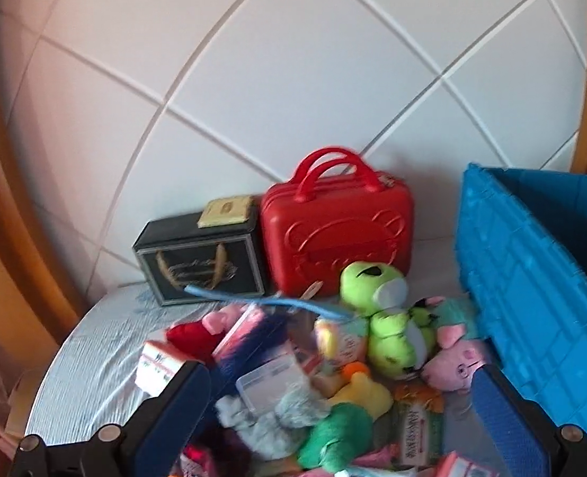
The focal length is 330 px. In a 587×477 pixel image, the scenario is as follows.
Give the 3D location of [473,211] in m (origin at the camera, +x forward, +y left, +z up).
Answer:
(0.487, -0.301, 0.052)

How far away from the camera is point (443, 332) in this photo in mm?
493

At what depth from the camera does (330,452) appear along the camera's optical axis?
1.041 feet

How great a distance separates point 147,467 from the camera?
0.06 metres

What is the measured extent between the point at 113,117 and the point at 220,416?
637mm

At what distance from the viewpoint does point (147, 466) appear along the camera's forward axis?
0.204ft

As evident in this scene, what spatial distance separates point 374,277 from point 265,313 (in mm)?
184

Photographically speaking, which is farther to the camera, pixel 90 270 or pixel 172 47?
pixel 90 270

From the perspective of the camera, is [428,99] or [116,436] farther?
[428,99]

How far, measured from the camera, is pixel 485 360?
42.8cm

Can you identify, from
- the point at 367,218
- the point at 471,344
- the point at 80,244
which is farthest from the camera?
the point at 80,244

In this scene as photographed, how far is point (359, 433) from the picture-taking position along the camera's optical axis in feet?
1.12

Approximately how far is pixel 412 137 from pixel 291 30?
36.0 cm

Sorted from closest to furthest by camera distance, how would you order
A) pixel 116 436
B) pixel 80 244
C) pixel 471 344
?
pixel 116 436 → pixel 471 344 → pixel 80 244

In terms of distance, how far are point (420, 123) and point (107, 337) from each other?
2.918ft

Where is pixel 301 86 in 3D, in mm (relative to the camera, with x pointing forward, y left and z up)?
(619, -8, 315)

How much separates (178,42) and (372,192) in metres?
0.50

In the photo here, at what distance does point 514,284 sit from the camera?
36.0 cm

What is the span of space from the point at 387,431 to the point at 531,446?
0.44m

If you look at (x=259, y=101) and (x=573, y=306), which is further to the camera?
(x=259, y=101)

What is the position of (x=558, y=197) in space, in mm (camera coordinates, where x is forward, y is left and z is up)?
(505, -540, 102)

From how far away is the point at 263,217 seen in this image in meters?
0.63

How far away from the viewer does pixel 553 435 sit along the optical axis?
52 millimetres
